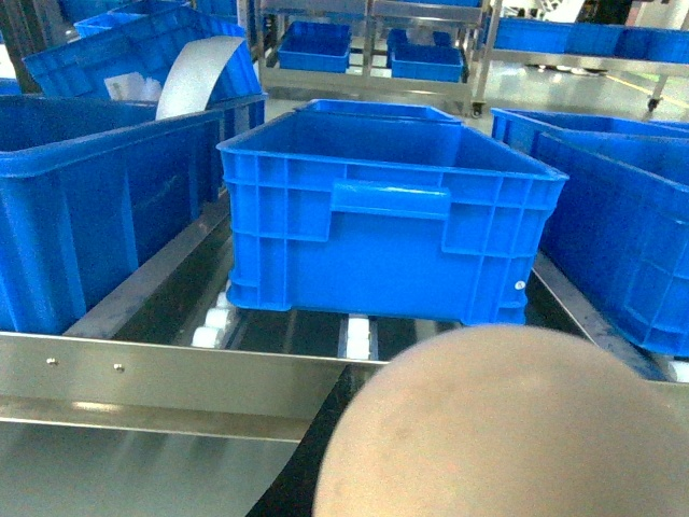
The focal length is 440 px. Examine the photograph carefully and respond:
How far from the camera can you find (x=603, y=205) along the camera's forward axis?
504 millimetres

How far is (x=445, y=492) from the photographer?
61 millimetres

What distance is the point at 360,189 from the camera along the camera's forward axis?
368mm

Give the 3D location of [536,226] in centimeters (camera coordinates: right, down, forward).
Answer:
(16.8, -3.7, 39.7)

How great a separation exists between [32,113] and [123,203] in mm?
434

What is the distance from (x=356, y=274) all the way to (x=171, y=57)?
0.576 m

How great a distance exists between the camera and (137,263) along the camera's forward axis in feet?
1.556

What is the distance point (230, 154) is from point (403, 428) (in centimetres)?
34.7

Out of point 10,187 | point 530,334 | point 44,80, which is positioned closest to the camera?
point 530,334

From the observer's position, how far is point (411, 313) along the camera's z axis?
444mm

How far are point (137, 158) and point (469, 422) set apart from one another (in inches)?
19.46

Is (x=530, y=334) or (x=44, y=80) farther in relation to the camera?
(x=44, y=80)

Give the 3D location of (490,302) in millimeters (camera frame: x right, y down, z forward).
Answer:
(135, 35, 429)

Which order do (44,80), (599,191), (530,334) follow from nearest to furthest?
(530,334), (599,191), (44,80)

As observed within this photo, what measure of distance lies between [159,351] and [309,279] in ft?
0.489

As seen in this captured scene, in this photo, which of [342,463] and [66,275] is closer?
[342,463]

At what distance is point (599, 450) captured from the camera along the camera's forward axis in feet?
0.207

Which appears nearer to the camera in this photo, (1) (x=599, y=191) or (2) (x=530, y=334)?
(2) (x=530, y=334)

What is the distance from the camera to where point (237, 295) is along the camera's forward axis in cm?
43.3

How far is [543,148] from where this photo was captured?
2.396 feet

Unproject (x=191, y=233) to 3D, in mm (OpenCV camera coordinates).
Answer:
(-221, -46, 587)

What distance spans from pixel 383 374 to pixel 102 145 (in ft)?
1.331

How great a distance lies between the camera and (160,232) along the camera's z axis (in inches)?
21.43
